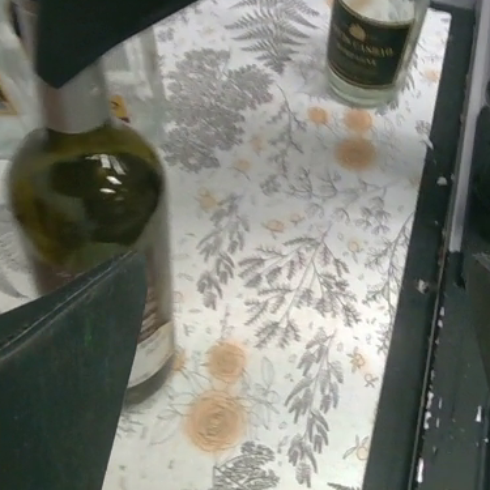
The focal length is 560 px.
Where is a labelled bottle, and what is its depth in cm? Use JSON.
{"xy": [85, 170], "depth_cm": 23.7}
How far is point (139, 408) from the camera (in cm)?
39.0
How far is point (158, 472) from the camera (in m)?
0.37
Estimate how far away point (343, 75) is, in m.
0.53
